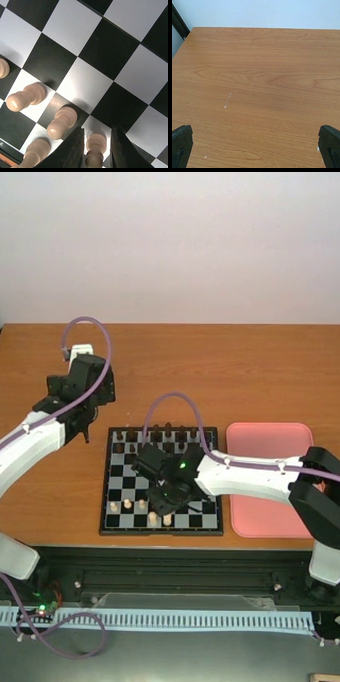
From the jaws, how far left or right is the board at pixel (132, 74)? A rough figure will do.
Right: 24 mm
remaining TCP advance to the board at pixel (132, 74)? A rough figure will do.
~23 mm
Along the tool's up/down axis, how far is the board at pixel (132, 74) from the gripper's pointing line? A rough figure will do.
Up: 35 mm
